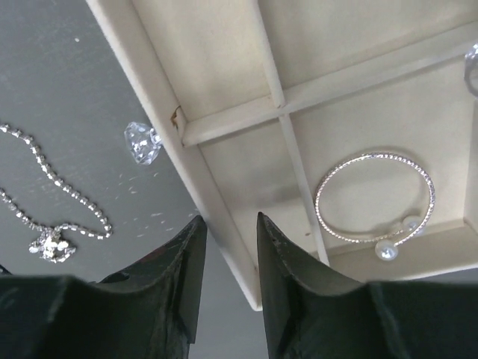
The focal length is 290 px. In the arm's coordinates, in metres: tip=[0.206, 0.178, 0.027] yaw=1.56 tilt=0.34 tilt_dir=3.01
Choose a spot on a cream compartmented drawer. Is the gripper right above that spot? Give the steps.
Cream compartmented drawer: at (286, 90)
Spot straight below the gripper: (231, 216)
Error right in the picture ≈ 0.023 m
Error up in the picture ≈ 0.063 m
Picture right, in the arm's axes = (cos(yaw), sin(yaw)) = (cos(1.56), sin(1.56)) = (0.011, 1.000)
Picture up, in the arm's axes = (-sin(yaw), cos(yaw)) = (-1.000, 0.011)
Move = error right × picture right + error up × picture up = 0.023 × (0.011, 1.000) + 0.063 × (-1.000, 0.011) = (-0.063, 0.024) m
Target = tip + move = (0.206, 0.178) + (-0.063, 0.024) = (0.143, 0.202) m
Length of the move = √((-0.063)² + 0.024²) = 0.067 m
Lined up (within 0.02 m)? 0.067 ≥ 0.02, so no
